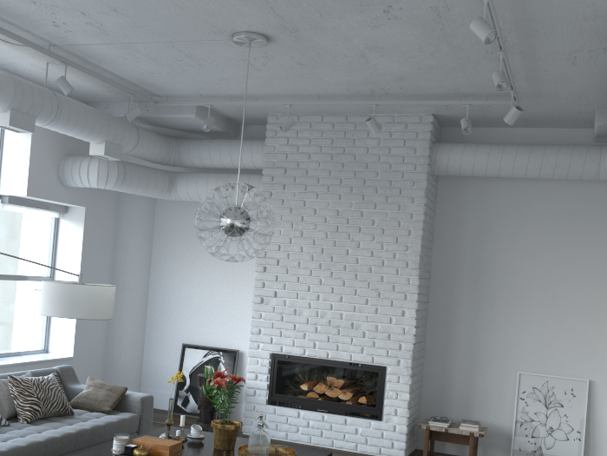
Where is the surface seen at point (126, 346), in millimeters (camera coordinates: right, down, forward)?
(-1989, 1322, 8531)

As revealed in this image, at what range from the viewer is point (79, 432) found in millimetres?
5366

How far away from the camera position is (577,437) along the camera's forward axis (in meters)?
7.06

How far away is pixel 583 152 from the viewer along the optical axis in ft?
22.6

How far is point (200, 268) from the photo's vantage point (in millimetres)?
8544

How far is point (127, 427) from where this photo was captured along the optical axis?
5.96m

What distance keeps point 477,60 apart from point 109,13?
8.29 feet

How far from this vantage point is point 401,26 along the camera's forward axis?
16.1 feet

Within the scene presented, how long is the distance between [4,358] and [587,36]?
5.83m

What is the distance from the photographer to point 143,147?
7.71 m

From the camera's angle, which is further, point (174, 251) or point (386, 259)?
point (174, 251)

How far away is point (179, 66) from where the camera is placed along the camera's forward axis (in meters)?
6.27

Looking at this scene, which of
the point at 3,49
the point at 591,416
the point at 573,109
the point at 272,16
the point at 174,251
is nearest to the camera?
the point at 272,16

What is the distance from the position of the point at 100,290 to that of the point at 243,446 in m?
1.44

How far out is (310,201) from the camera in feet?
24.8

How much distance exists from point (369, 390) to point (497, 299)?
5.02ft

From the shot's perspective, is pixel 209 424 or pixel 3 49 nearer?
pixel 3 49

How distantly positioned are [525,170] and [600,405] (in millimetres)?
2271

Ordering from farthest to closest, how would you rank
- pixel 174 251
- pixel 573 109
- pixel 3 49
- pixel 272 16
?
pixel 174 251 → pixel 573 109 → pixel 3 49 → pixel 272 16

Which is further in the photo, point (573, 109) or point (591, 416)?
point (591, 416)

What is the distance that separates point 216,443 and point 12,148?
376 centimetres

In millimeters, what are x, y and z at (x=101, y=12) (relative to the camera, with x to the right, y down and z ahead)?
(-1317, -1401, 5078)

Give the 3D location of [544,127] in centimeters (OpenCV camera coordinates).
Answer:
(230, -95, 744)
